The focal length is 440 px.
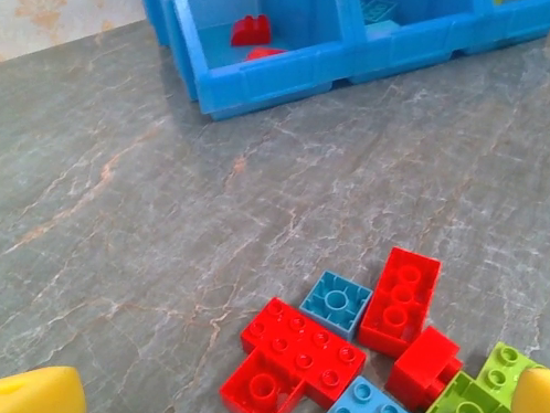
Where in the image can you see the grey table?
(110, 182)

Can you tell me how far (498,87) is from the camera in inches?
17.57

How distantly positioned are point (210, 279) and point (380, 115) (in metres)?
0.237

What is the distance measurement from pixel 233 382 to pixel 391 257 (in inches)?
4.82

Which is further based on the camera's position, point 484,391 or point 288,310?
point 288,310

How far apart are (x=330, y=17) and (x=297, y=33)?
0.284 feet

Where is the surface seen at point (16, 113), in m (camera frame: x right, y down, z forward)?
(-0.260, -0.093, 0.449)

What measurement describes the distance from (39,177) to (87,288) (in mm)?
139

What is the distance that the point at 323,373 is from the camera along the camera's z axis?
216mm

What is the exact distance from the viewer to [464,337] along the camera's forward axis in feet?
0.822

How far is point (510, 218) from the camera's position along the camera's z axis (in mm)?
317

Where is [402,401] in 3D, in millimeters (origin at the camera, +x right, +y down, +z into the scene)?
(68, 103, 222)

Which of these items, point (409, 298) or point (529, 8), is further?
point (529, 8)

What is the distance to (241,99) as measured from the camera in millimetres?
399

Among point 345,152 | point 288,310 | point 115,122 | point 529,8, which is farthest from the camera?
point 529,8

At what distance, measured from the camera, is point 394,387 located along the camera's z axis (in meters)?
0.220

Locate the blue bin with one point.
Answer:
[276, 77]

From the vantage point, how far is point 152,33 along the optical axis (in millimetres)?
571

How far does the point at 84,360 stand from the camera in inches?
9.95
